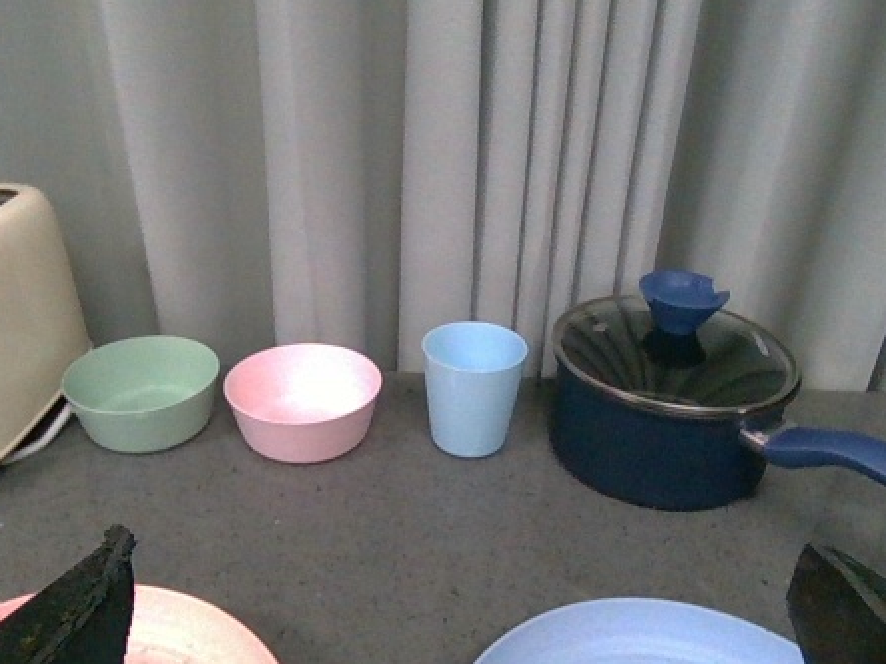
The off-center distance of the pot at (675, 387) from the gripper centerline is 18 centimetres right.
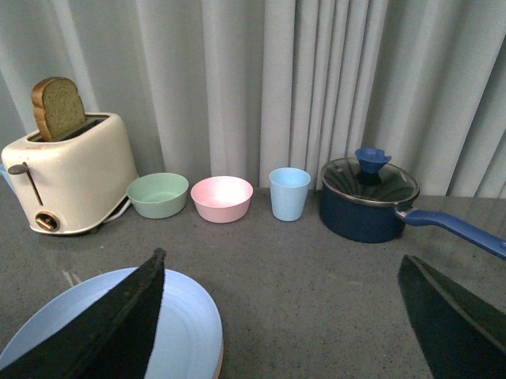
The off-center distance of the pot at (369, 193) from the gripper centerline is 18 centimetres right.
